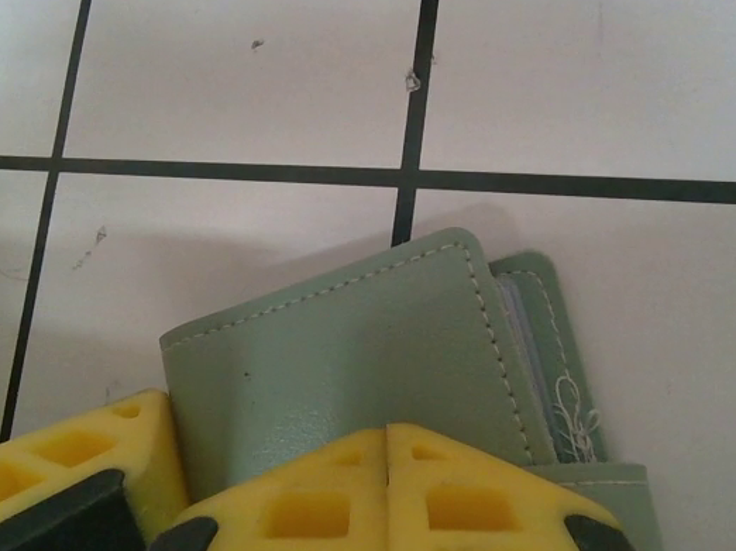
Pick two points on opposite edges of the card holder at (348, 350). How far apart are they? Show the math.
True size ≈ 6.6 cm
Opposite edges: (174, 413), (511, 343)
Size in the image = √((511 - 174)² + (413 - 343)²) = 344 px
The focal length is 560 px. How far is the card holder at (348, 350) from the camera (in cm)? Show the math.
Distance from the camera = focal length × true size / size in the image = 560 × 6.6 / 344 = 10.7 cm
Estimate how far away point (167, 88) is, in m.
0.140
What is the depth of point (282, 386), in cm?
10.6
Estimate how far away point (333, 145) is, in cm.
12.2
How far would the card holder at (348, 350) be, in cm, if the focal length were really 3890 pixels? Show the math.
Distance from the camera = focal length × true size / size in the image = 3890 × 6.6 / 344 = 74.6 cm
